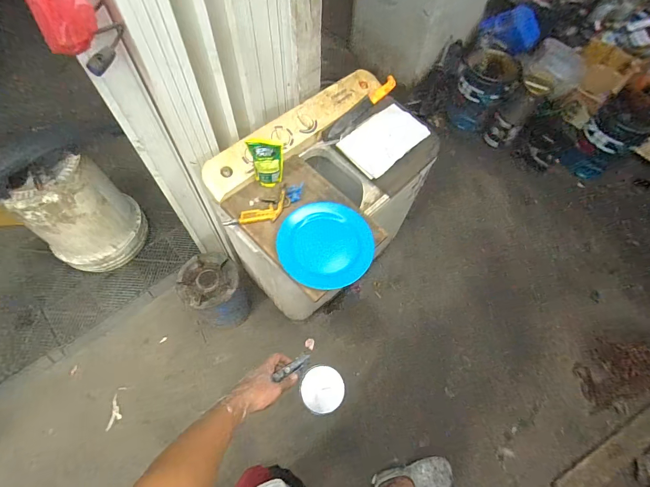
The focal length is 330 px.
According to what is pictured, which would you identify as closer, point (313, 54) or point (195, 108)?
point (195, 108)

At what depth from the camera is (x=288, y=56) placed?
100.6 centimetres

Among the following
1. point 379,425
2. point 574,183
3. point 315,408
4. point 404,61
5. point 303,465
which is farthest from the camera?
point 404,61

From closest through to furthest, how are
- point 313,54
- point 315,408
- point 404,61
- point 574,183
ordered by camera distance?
point 315,408
point 313,54
point 574,183
point 404,61

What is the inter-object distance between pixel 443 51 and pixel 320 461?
237.1 centimetres

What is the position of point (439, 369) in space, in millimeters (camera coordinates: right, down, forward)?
(526, 579, 1525)

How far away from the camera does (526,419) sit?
4.391 ft

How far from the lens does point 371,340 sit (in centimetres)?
158.6

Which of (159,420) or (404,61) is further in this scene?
(404,61)

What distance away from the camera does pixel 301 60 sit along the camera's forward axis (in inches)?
40.09

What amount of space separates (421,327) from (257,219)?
108.3cm

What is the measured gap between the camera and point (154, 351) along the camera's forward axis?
4.765 feet

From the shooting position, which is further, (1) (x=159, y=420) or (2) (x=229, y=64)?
(1) (x=159, y=420)

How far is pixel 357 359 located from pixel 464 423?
514 millimetres

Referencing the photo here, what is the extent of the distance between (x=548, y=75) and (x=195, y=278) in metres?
1.94

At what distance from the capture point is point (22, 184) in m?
1.15

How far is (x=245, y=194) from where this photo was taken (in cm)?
96.5

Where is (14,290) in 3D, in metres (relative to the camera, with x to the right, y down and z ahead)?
(-1.350, 0.207, 1.442)

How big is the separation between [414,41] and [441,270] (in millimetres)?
1356

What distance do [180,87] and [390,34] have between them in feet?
5.51

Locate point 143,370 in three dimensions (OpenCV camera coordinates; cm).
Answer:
(-77.9, 54.3, 141.8)

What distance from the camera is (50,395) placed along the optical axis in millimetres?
1367

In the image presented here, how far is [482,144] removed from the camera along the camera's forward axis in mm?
2087
